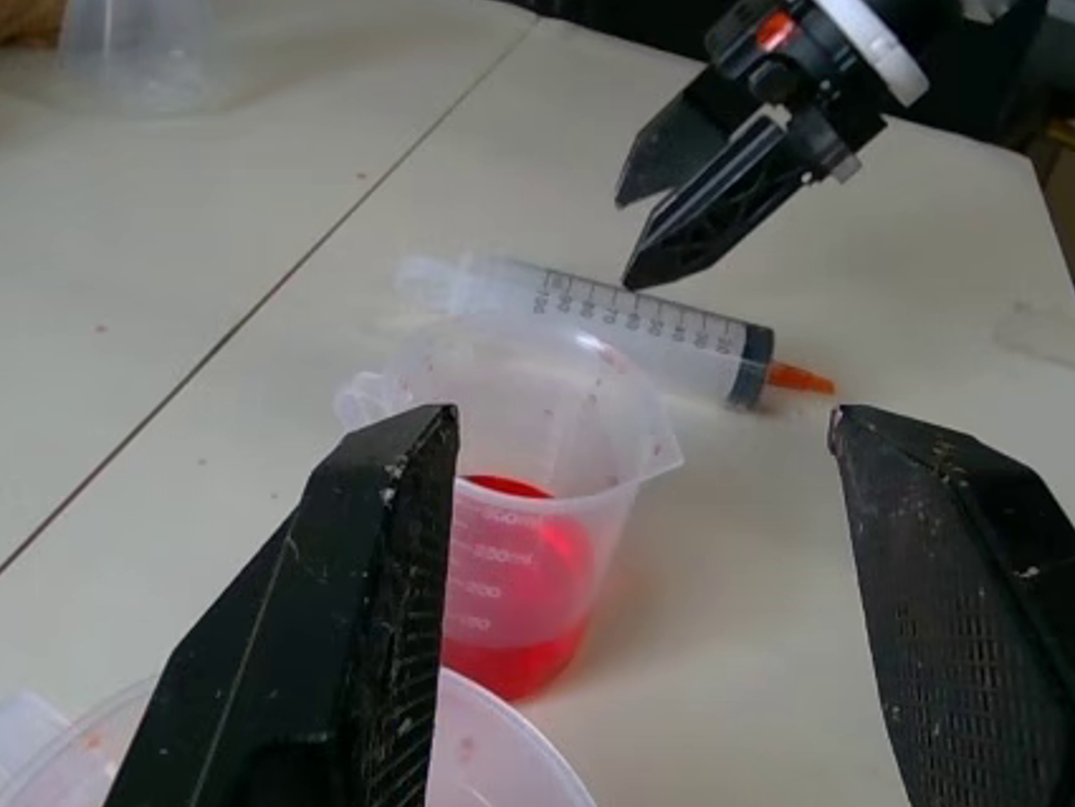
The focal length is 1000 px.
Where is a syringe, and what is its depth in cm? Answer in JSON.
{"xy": [696, 352], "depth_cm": 40.8}
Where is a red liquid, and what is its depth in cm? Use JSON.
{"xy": [545, 588], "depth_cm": 26.7}
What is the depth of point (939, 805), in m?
0.076
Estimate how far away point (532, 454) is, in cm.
30.7
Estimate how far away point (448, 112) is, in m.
0.609
